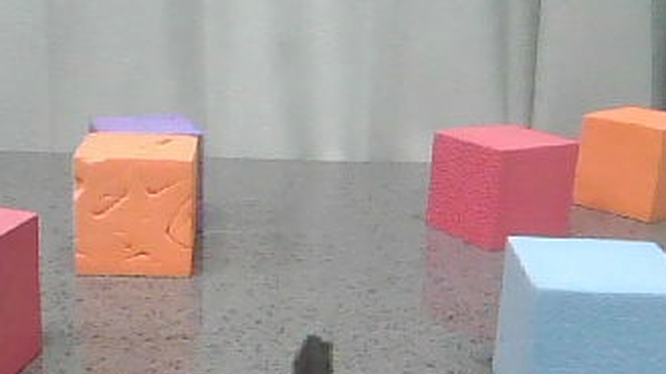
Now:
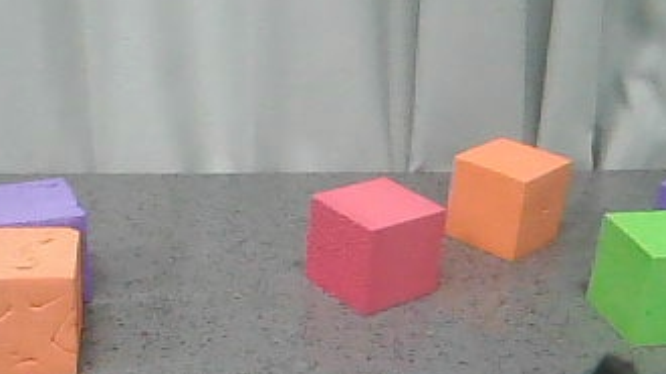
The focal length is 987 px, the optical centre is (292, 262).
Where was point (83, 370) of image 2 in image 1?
[196, 273]
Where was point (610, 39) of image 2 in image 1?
out of view
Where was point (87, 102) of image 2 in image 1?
[204, 84]
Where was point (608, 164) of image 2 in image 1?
out of view
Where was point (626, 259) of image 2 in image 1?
out of view
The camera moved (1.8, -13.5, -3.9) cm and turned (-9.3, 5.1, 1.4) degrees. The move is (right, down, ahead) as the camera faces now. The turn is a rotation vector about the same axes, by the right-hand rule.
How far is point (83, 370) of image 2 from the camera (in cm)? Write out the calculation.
Match in image 1: (196, 273)
Lens distortion: small
Corrected for the turn = (196, 273) rotated by (9.3, -5.1, -1.4) degrees = (103, 114)
Shift in y = 114 - 370 = -256 px
Pixels from centre = 114 - 262 = -148 px
Depth = (focal length · move down - pixels from centre · move ahead) / shift = (987 · (-13.5) - (-148) · (-3.9)) / (-256) = (-13324.5 - 577.2) / (-256) = -13901.7 / (-256) = 54.3 cm
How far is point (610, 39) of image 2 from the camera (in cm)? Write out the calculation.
Match in image 1: out of view, so can't triangulate
Estimated depth ≈ 81.5 cm
